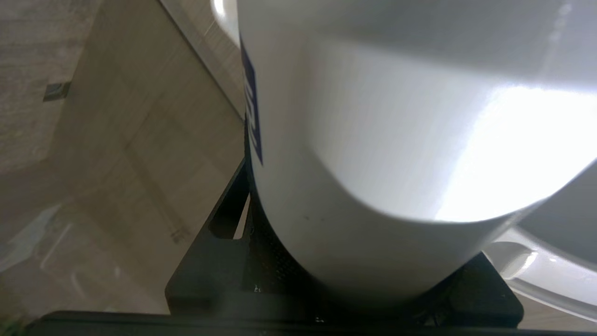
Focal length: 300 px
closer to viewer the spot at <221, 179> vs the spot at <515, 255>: the spot at <515, 255>
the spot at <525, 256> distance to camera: 24cm
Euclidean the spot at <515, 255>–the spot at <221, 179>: 61cm
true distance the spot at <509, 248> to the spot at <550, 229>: 3cm
